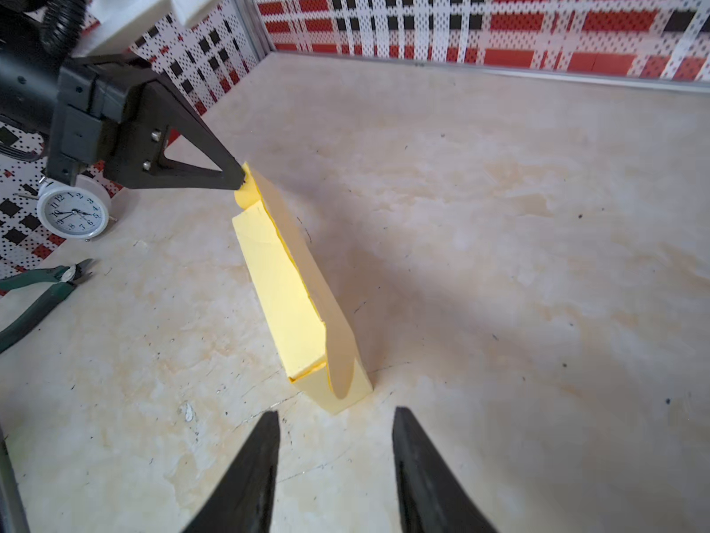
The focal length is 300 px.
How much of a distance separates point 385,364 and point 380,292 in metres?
0.066

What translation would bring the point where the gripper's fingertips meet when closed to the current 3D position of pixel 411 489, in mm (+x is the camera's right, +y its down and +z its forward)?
(22, 3, -18)

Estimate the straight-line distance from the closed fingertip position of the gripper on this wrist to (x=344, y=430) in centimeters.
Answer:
17.1

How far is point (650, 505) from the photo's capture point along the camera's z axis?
0.198 meters

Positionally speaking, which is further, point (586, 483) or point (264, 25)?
point (264, 25)

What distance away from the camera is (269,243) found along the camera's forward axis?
219 millimetres

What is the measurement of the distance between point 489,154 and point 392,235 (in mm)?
150

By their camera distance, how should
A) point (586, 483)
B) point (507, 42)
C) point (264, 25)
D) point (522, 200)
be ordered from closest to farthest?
point (586, 483) < point (522, 200) < point (507, 42) < point (264, 25)

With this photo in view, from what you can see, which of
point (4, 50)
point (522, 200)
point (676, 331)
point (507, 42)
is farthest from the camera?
point (507, 42)

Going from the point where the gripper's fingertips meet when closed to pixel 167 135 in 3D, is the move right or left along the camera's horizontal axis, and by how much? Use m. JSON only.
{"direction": "left", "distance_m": 0.125}

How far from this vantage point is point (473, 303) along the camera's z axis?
280mm

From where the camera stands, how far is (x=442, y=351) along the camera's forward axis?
0.867 ft

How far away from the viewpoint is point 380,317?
0.952ft

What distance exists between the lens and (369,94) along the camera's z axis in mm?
478

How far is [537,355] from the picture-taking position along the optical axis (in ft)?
0.818

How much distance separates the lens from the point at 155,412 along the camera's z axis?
0.287 metres

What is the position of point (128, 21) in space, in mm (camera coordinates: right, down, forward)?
(-129, -131, 157)

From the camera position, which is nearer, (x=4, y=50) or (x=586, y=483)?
(x=4, y=50)

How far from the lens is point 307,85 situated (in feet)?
1.761

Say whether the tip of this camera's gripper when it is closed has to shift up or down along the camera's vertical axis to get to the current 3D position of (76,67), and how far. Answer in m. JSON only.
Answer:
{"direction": "up", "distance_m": 0.143}

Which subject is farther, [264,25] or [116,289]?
[264,25]

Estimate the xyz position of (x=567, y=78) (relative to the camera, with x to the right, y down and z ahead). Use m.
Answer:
(0.275, -0.230, 0.407)

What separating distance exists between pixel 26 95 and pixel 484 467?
35.9cm

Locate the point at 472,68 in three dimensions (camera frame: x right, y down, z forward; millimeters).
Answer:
(177, -283, 465)

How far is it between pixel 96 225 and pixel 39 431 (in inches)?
10.67

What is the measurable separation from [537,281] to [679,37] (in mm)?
348

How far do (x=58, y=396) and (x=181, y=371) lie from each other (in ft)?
0.524
